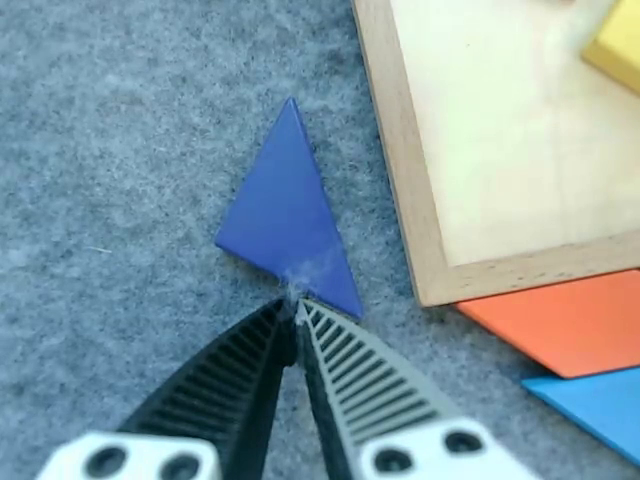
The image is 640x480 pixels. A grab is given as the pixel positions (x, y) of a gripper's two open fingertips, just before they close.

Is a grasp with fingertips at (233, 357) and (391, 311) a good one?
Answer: No

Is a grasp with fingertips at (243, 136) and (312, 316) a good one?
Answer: No

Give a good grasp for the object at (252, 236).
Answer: [[186, 255], [370, 193]]

